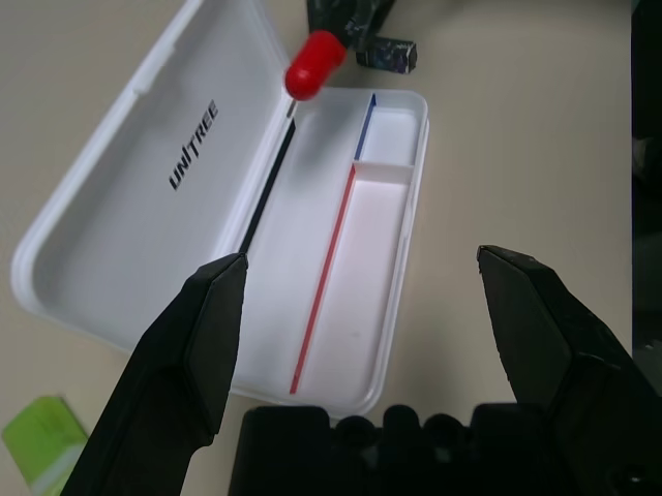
Which is the closer of the two, the tiny dark grey block at x=390, y=54 or the spot at x=207, y=27?
A) the tiny dark grey block at x=390, y=54
B) the spot at x=207, y=27
Answer: B
need distance the tiny dark grey block at x=390, y=54 to the spot at x=143, y=272
A) 223 mm
B) 49 mm
C) 474 mm
D) 105 mm
Answer: A
Give the depth of the spot at x=258, y=44 relative to the camera.
A) 110 mm
B) 971 mm
C) 470 mm
D) 227 mm
Answer: D
If I'm looking through this camera, how far away is the spot at x=155, y=441?
A) 73 mm
B) 35 mm
Answer: A
If I'm looking through this camera, how far away is the spot at x=378, y=267?
A) 108 mm
B) 213 mm
Answer: B
Distance from the spot at x=378, y=267 to the spot at x=258, y=44?
A) 98 mm
B) 142 mm
Answer: B
